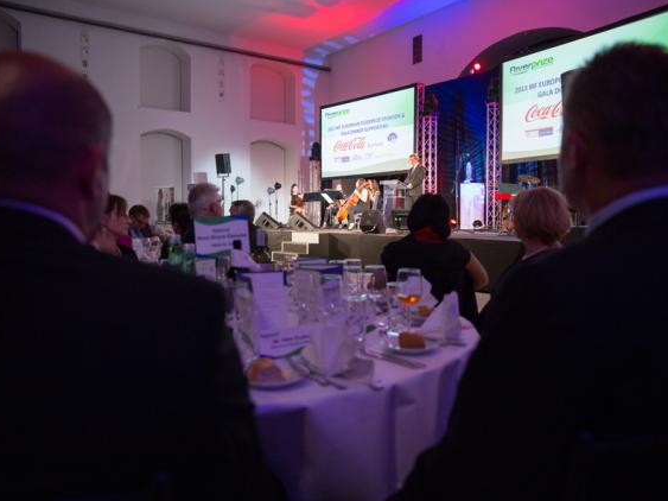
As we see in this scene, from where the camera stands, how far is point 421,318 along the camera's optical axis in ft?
6.09

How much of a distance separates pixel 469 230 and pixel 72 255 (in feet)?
20.6

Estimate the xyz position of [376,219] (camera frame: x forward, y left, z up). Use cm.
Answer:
(592, -47, 34)

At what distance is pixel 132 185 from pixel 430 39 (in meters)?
5.60

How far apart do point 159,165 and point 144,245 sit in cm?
683

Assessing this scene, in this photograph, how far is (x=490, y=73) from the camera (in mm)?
7948

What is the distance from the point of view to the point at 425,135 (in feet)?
27.1

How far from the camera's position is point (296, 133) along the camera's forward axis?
11.4 m

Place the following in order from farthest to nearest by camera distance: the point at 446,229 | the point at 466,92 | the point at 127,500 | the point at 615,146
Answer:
the point at 466,92
the point at 446,229
the point at 615,146
the point at 127,500

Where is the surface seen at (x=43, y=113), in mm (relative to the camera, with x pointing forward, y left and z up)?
(716, 376, 177)

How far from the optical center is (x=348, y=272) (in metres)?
2.08

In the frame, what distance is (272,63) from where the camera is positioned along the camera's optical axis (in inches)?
432

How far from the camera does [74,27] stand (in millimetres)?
8775

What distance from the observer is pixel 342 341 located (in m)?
1.36

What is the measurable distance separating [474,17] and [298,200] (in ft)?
13.0

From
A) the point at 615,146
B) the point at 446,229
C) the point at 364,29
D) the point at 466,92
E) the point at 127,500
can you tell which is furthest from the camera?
the point at 364,29

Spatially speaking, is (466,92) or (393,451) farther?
(466,92)

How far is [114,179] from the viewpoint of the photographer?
902 cm

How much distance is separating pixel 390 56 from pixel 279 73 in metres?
2.62

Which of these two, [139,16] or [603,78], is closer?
[603,78]

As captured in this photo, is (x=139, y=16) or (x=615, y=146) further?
(x=139, y=16)

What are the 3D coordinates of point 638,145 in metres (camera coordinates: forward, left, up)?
(0.90, -0.51, 0.18)

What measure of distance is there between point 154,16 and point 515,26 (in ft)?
19.6
